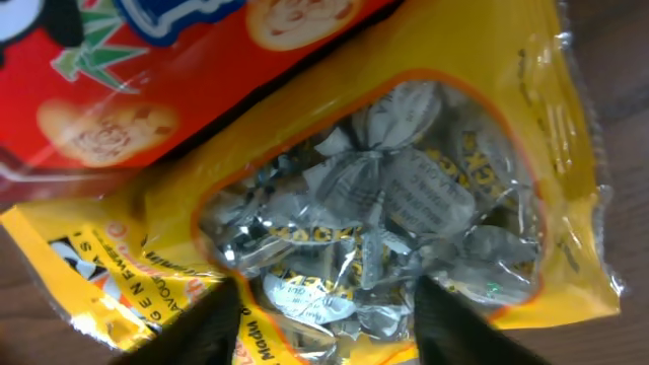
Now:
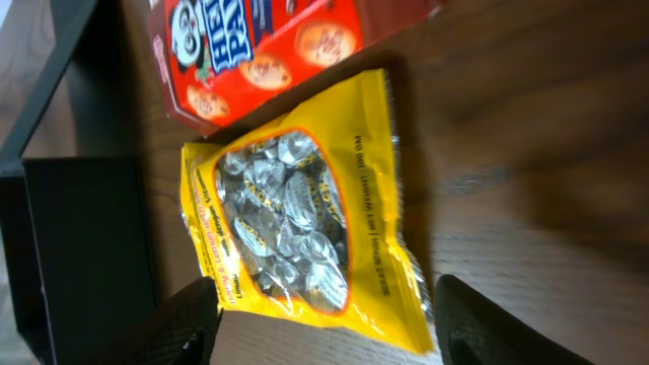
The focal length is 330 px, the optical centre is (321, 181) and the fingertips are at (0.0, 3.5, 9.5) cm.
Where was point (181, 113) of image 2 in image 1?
[25, 180]
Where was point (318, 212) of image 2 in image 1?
[475, 196]
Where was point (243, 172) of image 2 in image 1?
[264, 223]
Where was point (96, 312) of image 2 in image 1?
out of view
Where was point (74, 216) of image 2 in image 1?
out of view
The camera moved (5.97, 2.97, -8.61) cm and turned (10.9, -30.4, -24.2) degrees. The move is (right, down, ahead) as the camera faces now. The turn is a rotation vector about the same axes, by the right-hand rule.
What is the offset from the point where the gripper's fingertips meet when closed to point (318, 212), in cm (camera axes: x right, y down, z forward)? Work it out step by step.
In image 1: (475, 196)
Lens distortion: small
Without the rotation = (475, 196) rotated by (-10.9, 30.4, 24.2) degrees = (758, 446)
Shift in x = 758 - 318 = 440 px
Pixels from centre = 758 - 321 = 437 px
Depth = (focal length × move right - pixels from centre × move ahead) / shift = (330 × 5.97 - 437 × (-8.61)) / 440 = (1970.1 - (-3762.57)) / 440 = 5732.67 / 440 = 13.0 cm
Right of the camera = (x - centre x) × depth / focal length = (318 - 321) × 13.0 / 330 = -0.1 cm
Down from the camera = (y - centre y) × depth / focal length = (212 - 181) × 13.0 / 330 = 1.2 cm
Offset = (right, down, depth) - fingertips = (-0.1, 1.2, 13.0) - (0.0, 3.5, 9.5) = (-0.1, -2.3, 3.5) cm
Between the fingers? no
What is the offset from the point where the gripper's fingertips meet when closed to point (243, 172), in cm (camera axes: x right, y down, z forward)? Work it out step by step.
In image 1: (264, 223)
Lens distortion: small
Without the rotation = (264, 223) rotated by (-10.9, 30.4, 24.2) degrees = (413, 301)
Shift in x = 413 - 243 = 170 px
Pixels from centre = 413 - 321 = 92 px
Depth = (focal length × move right - pixels from centre × move ahead) / shift = (330 × 5.97 - 92 × (-8.61)) / 170 = (1970.1 - (-792.12)) / 170 = 2762.22 / 170 = 16.2 cm
Right of the camera = (x - centre x) × depth / focal length = (243 - 321) × 16.2 / 330 = -3.8 cm
Down from the camera = (y - centre y) × depth / focal length = (172 - 181) × 16.2 / 330 = -0.4 cm
Offset = (right, down, depth) - fingertips = (-3.8, -0.4, 16.2) - (0.0, 3.5, 9.5) = (-3.8, -3.9, 6.7) cm
Between the fingers? no
